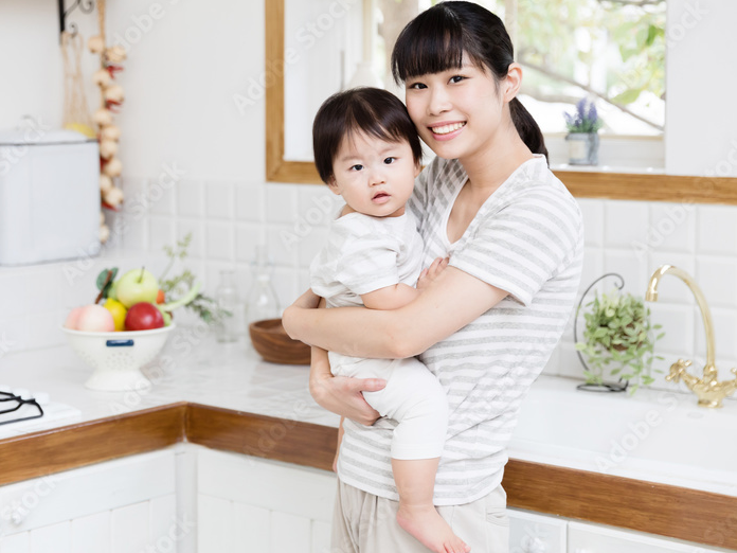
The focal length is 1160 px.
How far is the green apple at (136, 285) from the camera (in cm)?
252.7
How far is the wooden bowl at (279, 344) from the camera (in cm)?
266.6
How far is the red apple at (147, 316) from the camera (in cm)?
245.9
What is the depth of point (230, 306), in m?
2.996
